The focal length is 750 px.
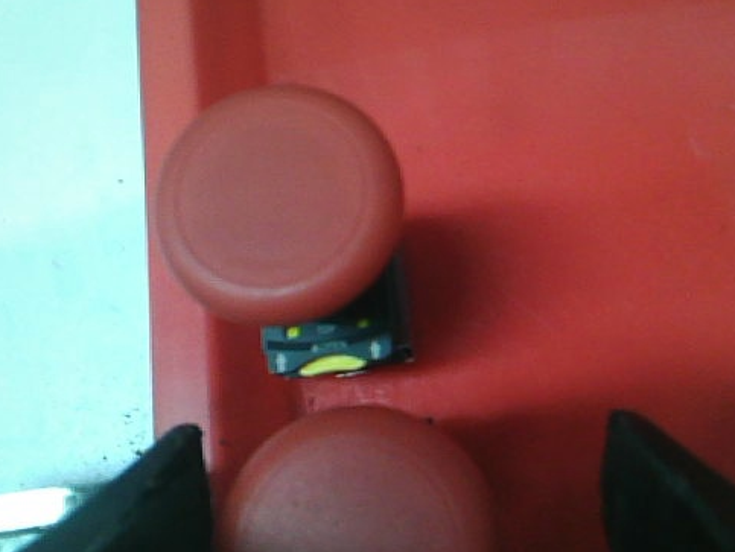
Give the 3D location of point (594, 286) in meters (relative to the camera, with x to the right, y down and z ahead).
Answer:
(0.055, 0.003, 0.180)

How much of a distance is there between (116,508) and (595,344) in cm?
12.1

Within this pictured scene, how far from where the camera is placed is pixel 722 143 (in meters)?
0.185

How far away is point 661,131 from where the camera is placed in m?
0.189

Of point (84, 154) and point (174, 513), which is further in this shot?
point (84, 154)

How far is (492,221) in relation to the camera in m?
0.188

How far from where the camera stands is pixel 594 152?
0.190 m

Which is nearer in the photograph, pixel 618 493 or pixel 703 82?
pixel 618 493

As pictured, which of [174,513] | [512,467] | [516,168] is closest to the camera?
[174,513]

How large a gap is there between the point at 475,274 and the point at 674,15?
88mm

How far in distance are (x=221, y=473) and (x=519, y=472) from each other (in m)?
0.067

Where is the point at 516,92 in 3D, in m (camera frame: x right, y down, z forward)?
(0.040, -0.049, 0.197)

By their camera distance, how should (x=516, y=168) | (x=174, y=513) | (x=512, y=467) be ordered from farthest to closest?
(x=516, y=168) → (x=512, y=467) → (x=174, y=513)

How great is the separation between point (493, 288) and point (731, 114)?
75 millimetres

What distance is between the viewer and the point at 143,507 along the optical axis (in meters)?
0.090

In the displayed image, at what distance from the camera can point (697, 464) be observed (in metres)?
0.095

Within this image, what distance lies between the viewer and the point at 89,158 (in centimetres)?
21.1

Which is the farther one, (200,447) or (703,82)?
(703,82)

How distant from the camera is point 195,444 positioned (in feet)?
0.350

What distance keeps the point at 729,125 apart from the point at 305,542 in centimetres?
15.1

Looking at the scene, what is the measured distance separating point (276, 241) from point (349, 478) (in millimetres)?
36

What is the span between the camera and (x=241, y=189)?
0.374ft

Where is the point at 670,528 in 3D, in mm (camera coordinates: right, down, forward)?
(37, 30, 90)
